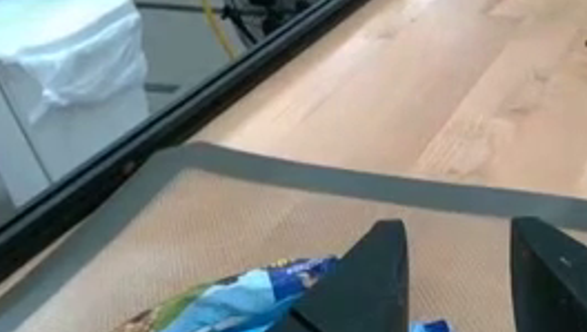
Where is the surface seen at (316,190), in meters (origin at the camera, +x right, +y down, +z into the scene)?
(0.015, 0.014, 0.424)

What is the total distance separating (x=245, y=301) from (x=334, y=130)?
0.199 metres

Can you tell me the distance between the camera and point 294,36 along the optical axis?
0.602 meters

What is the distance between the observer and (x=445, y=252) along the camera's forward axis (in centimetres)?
35.7

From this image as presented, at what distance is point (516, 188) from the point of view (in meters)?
0.390

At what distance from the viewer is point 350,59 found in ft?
1.887

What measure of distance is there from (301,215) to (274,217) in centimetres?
1.5

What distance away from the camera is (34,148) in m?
1.688

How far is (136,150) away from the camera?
1.583 ft

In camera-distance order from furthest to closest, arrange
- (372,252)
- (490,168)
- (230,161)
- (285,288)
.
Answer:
(230,161) → (490,168) → (285,288) → (372,252)

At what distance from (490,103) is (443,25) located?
0.149 meters

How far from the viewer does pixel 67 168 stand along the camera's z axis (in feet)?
5.726

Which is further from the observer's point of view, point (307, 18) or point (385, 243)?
point (307, 18)

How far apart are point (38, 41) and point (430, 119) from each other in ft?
4.234

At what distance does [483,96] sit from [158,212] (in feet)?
0.739

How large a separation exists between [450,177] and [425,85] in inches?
4.82

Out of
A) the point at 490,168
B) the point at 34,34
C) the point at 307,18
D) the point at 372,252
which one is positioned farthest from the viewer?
the point at 34,34

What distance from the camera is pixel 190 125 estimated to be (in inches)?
20.25

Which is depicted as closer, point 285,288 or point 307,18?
point 285,288

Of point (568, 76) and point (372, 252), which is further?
point (568, 76)

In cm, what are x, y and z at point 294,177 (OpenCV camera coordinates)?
(0.2, 0.6, 44.0)

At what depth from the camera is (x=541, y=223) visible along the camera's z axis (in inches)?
3.85

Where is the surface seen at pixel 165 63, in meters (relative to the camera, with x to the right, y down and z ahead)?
(-0.479, -0.396, 2.822)
